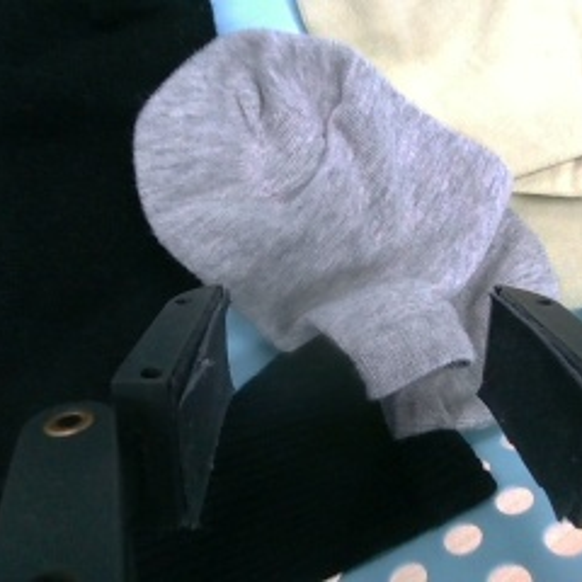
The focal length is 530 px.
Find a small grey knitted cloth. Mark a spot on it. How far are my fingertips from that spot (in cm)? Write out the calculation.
Where the fingertips would meet: pixel (350, 326), depth ≈ 11.4 cm
Small grey knitted cloth: pixel (326, 202), depth ≈ 13.6 cm
Forward = object depth − fingertip depth = 13.6 − 11.4 = 2.2 cm
Right of the fingertips ≈ -0.4 cm
Down from the fingertips ≈ -3.0 cm
Straight-line distance = √(forward² + right² + down²) = √(2.2² + (-0.4)² + (-3.0)²) = 3.7 cm
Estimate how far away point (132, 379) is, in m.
0.070
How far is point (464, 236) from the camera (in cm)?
14.8
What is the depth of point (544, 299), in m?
0.095
